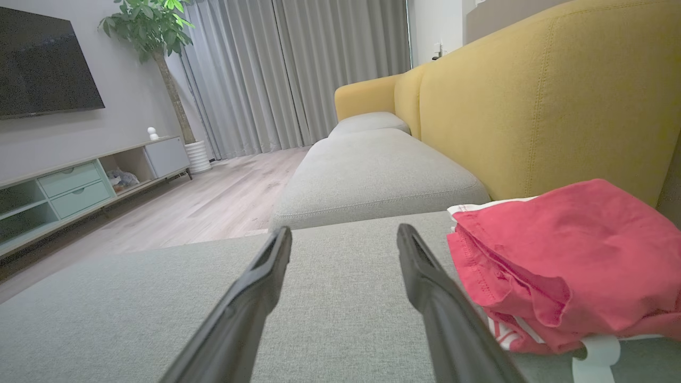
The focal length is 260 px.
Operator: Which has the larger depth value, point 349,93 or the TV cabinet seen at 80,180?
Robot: Point 349,93.
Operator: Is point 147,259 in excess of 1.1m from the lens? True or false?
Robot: false
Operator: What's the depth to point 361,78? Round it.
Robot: It's roughly 336cm from the lens.
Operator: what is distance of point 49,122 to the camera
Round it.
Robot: The depth is 185cm.
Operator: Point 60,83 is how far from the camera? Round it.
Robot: Somewhere near 187cm.
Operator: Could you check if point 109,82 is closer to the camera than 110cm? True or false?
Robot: false
